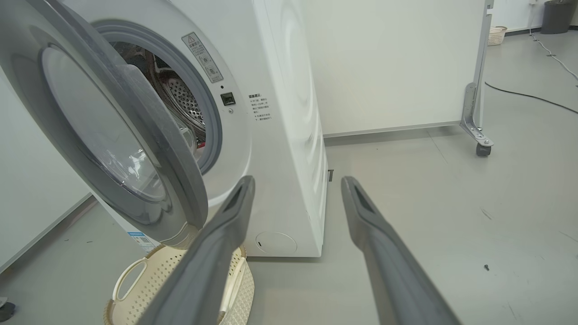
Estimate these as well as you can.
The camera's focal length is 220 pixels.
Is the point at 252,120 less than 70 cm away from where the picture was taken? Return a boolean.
true
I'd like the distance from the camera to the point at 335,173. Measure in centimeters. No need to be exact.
93 cm.
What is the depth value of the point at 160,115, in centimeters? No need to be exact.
23 cm from the camera.
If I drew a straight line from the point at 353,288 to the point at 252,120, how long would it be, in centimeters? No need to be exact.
Close to 45 cm.
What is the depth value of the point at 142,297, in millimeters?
I'd say 523 mm.
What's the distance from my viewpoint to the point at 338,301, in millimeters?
511 mm or so.
